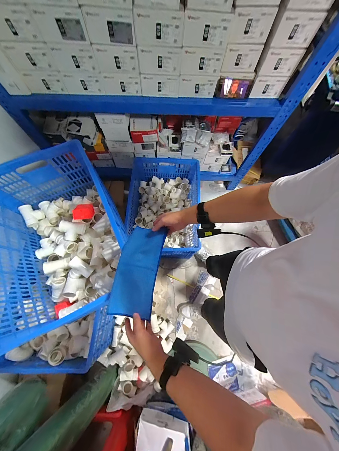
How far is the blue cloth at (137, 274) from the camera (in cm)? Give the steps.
Opposite edges: (145, 228), (128, 316)
True size ≈ 30.0 cm
Size in the image = √((145 - 128)² + (316 - 228)²) = 90 px
Focal length ≈ 170 px
Depth = focal length · true size / size in the image = 170 · 30.0 / 90 = 56.7 cm
